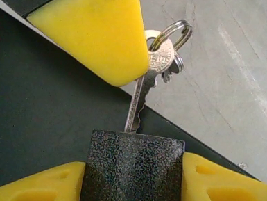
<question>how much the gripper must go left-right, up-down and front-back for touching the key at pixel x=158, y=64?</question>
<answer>1.1 cm to the right / 2.8 cm up / 2.7 cm forward</answer>
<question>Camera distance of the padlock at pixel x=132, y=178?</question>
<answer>8.3 cm</answer>
